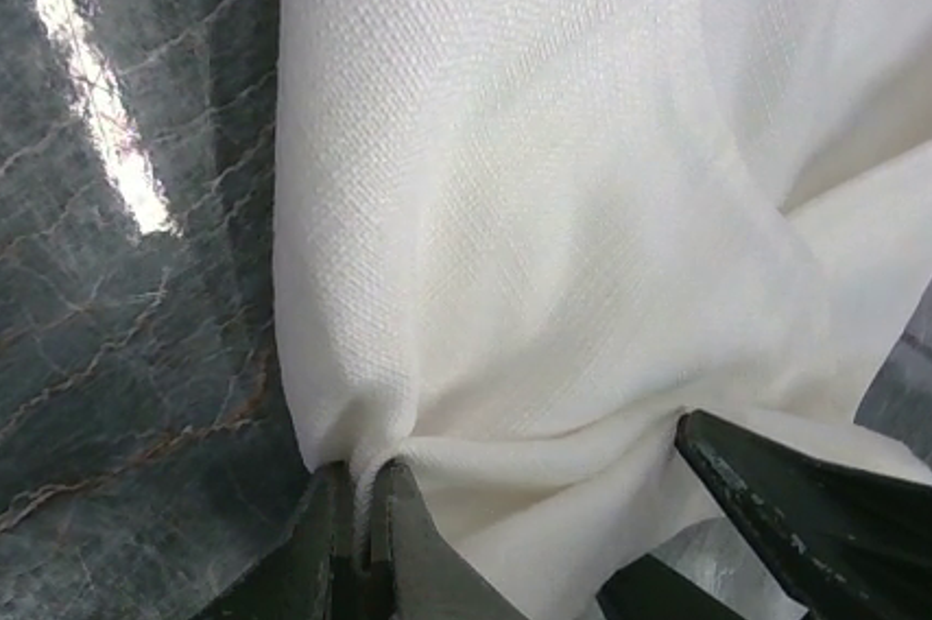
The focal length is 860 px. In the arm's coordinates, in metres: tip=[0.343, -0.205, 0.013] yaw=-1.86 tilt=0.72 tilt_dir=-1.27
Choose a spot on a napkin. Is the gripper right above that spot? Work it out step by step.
Napkin: at (538, 175)
Going straight down, the gripper lands at: (340, 461)
Gap right in the picture ≈ 0.038 m
Gap up in the picture ≈ 0.047 m
Picture right, in the arm's axes = (cos(yaw), sin(yaw)) = (cos(-1.86), sin(-1.86)) = (-0.285, -0.958)
Picture up, in the arm's axes = (-sin(yaw), cos(yaw)) = (0.958, -0.285)
Move = gap right · picture right + gap up · picture up = 0.038 · (-0.285, -0.958) + 0.047 · (0.958, -0.285) = (0.034, -0.050) m
Goal = tip + move = (0.343, -0.205) + (0.034, -0.050) = (0.377, -0.255) m
Length of the move = √(0.034² + (-0.050)²) = 0.060 m
Lined up (within 0.02 m)? 0.060 ≥ 0.02, so no
